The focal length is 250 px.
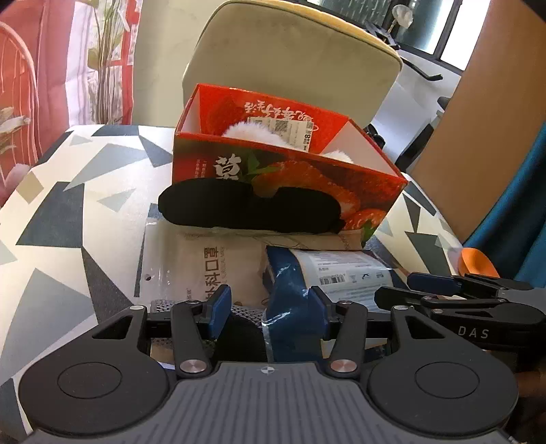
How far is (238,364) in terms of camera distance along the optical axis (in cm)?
6.1

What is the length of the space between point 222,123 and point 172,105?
1.329 metres

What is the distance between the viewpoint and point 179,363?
0.061m

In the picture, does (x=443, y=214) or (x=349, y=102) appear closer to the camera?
(x=349, y=102)

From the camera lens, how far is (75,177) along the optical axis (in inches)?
12.72

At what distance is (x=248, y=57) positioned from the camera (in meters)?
0.391

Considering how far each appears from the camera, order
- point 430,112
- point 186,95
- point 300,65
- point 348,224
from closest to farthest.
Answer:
1. point 348,224
2. point 300,65
3. point 186,95
4. point 430,112

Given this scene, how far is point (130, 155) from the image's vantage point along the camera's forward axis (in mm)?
400

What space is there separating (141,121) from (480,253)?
1.896 metres

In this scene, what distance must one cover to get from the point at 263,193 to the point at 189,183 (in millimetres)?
83

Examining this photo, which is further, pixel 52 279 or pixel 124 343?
pixel 52 279

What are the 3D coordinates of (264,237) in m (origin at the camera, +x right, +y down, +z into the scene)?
(-0.005, 0.008, 0.305)

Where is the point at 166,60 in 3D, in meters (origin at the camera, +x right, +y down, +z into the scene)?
(-0.632, -1.047, 1.222)

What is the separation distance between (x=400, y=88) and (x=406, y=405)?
5.101 feet

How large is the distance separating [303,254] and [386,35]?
1.685 m

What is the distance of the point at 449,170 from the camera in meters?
0.600

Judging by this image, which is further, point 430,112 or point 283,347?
point 430,112

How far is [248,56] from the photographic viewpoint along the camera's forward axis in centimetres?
38.8

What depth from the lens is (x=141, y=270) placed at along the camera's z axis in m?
0.257

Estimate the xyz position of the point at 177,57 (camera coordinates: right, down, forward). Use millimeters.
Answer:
(-560, -1063, 1233)

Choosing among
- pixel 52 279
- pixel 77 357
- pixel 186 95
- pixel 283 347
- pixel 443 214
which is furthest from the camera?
pixel 443 214

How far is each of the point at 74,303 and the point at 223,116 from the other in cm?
38.6

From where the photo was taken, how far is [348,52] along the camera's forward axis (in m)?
0.374
